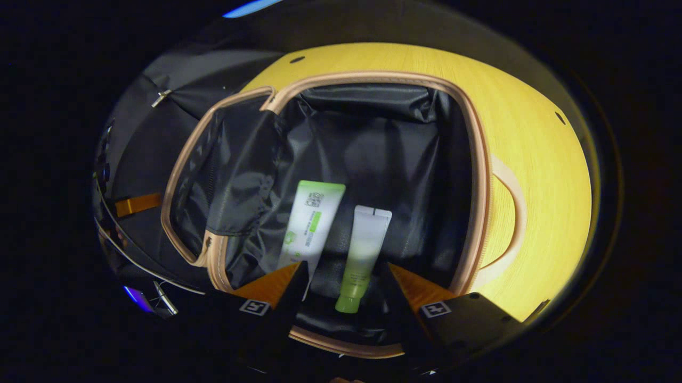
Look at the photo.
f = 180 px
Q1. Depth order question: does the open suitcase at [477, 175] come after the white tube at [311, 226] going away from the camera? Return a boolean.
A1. False

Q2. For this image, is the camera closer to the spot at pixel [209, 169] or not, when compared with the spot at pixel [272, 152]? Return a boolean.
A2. False

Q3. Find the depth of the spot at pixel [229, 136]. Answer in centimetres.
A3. Approximately 19.0 centimetres

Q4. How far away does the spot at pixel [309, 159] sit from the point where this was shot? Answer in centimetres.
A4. Approximately 20.0 centimetres

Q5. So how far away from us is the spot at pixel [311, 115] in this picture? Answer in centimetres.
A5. Approximately 20.9 centimetres

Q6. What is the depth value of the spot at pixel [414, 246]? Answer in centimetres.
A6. Approximately 14.2 centimetres

